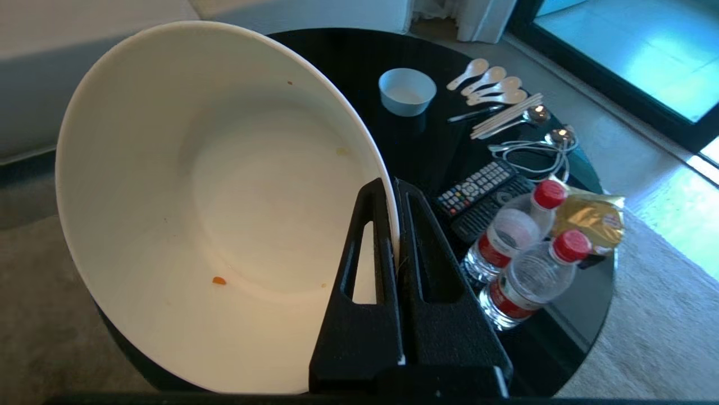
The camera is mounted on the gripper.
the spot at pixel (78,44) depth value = 34.7 in
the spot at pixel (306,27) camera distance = 47.5 in
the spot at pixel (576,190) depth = 25.1 in
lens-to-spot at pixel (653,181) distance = 52.6 in
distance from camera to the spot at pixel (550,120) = 32.3 in
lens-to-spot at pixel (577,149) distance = 30.7 in
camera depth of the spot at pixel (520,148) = 29.7 in
